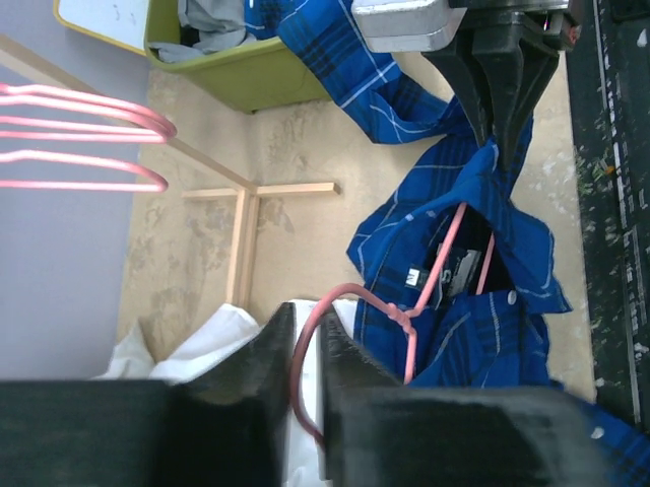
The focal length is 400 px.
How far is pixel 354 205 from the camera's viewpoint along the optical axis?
54.8cm

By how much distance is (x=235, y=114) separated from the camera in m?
0.66

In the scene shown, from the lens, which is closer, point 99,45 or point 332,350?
point 332,350

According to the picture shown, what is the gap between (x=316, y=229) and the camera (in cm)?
56.4

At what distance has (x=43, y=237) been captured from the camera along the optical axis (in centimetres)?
59.1

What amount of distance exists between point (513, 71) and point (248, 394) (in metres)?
0.22

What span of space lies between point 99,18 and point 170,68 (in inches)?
9.11

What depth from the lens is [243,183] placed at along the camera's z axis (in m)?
0.56

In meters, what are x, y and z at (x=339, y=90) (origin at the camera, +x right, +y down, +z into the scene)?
(0.012, -0.187, 0.470)

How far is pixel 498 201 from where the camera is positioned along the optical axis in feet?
0.83

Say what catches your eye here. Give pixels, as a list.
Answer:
- hanger [440, 261]

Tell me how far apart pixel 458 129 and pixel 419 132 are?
43mm

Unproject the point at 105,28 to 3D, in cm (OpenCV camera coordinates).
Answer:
(-35.5, -34.4, 61.5)

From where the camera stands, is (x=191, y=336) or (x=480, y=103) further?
(x=191, y=336)

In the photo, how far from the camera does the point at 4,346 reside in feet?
1.77

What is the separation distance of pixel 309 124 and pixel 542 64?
1.318ft

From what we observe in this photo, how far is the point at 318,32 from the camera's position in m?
0.43

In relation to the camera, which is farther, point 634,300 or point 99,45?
point 99,45
